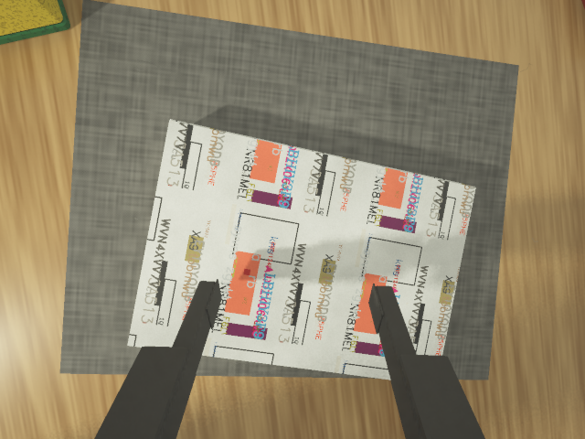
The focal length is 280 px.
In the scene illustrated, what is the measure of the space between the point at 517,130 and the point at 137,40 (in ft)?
0.952

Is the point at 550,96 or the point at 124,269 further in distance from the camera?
the point at 550,96

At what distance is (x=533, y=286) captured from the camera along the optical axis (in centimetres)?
22.6

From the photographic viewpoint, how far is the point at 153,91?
0.190 meters

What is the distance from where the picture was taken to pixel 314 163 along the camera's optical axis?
179 mm

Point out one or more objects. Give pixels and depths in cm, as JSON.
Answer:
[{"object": "book", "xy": [297, 251], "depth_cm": 17.9}]

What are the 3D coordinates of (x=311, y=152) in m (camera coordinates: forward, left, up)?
(0.178, -0.012, 0.043)

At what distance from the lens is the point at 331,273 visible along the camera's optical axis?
182 millimetres

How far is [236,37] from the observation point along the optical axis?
0.195m

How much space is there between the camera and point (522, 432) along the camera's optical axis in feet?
0.752

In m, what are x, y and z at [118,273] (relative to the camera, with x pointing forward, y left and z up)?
(0.191, 0.120, -0.037)

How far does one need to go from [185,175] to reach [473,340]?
9.82 inches

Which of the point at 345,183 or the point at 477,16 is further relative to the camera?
the point at 477,16

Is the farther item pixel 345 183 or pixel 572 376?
pixel 572 376

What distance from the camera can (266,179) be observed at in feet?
0.577

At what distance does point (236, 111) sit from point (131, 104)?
0.231 feet

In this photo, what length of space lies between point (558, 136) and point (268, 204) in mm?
242

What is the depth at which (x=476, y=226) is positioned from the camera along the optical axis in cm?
21.9
